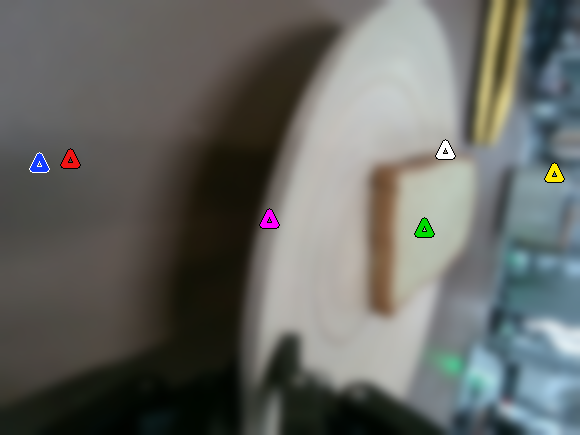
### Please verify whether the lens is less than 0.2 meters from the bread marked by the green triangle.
No

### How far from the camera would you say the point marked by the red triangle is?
0.100 meters

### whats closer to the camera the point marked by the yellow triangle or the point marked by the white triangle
The point marked by the white triangle

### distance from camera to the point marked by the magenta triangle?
0.110 meters

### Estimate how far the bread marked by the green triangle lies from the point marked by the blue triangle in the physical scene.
0.245 meters

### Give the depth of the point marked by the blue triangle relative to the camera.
0.094 meters

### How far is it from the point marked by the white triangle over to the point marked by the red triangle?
0.292 meters

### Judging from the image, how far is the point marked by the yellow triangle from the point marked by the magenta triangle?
1.265 meters

